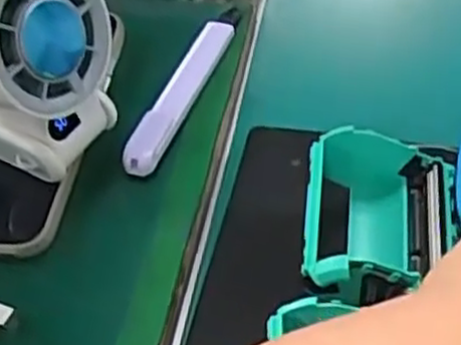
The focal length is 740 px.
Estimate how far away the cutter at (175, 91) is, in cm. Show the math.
Edge pixels: (222, 20), (129, 175)
Physical span parallel to the image plane ≈ 9.2 cm
Span in pixels = sqrt((222 - 129)^2 + (175 - 20)^2) = 181 px
Depth = focal length * physical span / span in pixels = 740 * 9.2 / 181 = 37.6 cm
